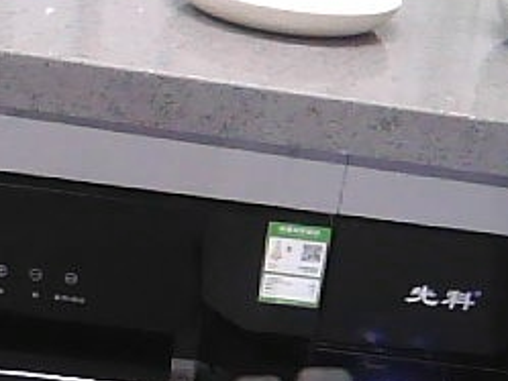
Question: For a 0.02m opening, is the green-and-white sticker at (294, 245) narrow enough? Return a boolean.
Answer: False

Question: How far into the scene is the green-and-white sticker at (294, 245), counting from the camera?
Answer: Around 714mm

